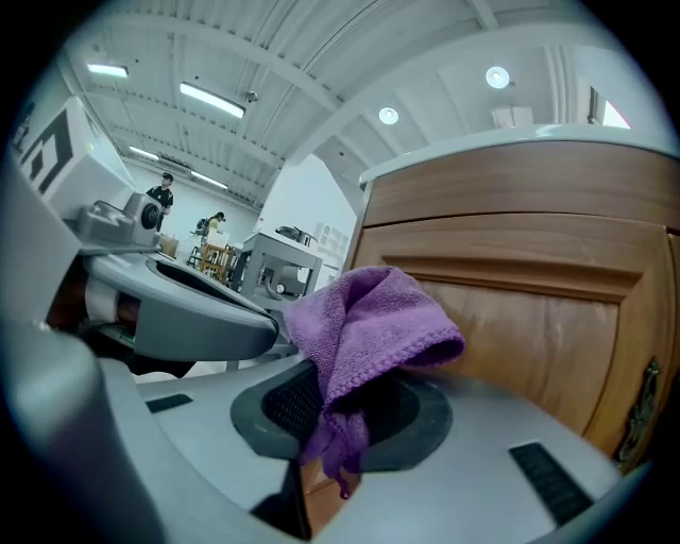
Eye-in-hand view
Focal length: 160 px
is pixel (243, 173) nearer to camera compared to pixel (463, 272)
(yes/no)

no

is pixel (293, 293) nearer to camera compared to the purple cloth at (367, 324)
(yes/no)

no

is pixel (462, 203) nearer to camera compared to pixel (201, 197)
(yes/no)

yes

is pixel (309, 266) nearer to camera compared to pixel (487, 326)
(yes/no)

no

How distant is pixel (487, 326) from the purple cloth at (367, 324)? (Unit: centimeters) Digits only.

7.9

